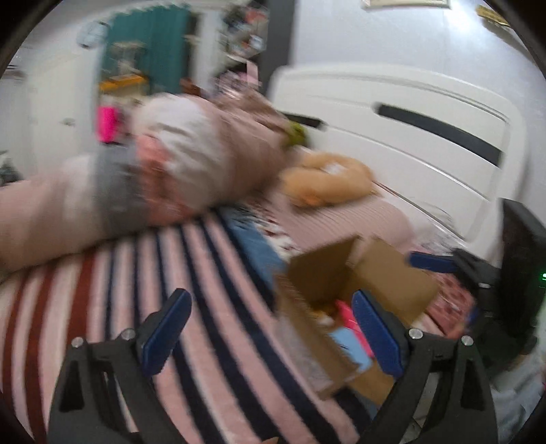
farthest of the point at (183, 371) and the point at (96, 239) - the point at (96, 239)
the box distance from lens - 0.347 metres
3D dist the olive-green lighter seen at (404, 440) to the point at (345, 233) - not in this picture
